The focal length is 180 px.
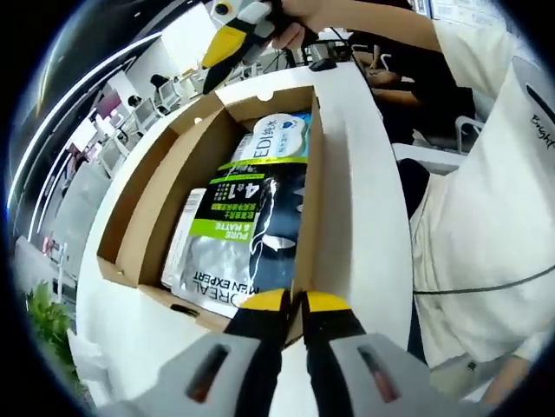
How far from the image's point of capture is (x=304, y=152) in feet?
0.632

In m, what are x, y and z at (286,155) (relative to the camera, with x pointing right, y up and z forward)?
(-0.005, 0.058, 0.186)

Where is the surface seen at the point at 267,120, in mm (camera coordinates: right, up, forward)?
(-34, 128, 234)

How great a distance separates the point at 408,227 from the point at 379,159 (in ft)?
0.362

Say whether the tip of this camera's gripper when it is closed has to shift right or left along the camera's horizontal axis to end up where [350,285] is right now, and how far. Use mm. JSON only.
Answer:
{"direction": "right", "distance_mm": 63}

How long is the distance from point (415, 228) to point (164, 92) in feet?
12.620

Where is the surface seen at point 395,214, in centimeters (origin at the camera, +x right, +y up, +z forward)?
(12.3, -0.4, 19.3)

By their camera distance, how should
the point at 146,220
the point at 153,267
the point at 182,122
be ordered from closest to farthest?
the point at 153,267, the point at 146,220, the point at 182,122

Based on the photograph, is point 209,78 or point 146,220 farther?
point 146,220

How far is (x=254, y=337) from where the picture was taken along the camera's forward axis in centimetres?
6.2

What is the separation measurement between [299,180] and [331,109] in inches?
10.20

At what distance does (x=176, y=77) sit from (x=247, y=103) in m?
4.678

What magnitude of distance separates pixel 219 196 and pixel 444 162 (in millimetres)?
456

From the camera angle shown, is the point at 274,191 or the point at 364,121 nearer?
the point at 274,191

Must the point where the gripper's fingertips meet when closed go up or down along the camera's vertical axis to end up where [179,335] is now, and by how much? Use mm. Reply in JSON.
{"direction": "down", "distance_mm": 123}

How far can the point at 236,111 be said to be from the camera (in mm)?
257

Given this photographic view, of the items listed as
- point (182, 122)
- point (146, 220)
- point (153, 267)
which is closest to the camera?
point (153, 267)

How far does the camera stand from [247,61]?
15.8 centimetres

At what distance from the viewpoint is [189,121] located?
0.285 meters

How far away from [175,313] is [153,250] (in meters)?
0.119

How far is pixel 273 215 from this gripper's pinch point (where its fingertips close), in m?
0.055

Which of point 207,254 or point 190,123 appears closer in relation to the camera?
point 207,254

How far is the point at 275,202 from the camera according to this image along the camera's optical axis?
158 mm

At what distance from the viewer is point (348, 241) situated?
0.192m

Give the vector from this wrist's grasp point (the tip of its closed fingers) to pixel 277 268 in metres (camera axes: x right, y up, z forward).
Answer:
(-0.008, 0.007, 0.008)

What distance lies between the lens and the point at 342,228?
0.202 metres

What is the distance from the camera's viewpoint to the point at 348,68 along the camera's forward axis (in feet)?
1.529
